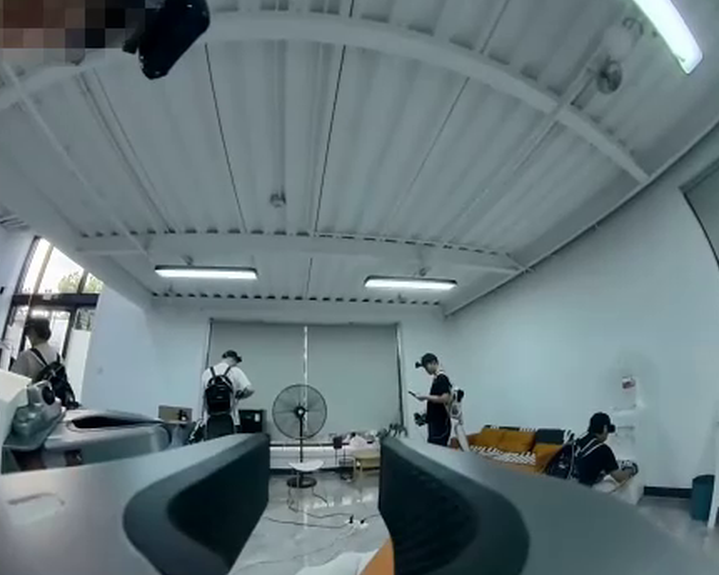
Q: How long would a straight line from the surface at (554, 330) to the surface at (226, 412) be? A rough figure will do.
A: 3.8 m
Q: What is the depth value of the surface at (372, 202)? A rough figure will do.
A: 2.2 m
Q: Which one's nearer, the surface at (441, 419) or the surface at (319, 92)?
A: The surface at (319, 92)
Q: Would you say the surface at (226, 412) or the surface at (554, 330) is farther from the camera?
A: The surface at (554, 330)
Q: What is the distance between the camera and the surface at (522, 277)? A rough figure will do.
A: 3.1 m
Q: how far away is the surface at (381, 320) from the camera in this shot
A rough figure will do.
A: 4.4 m
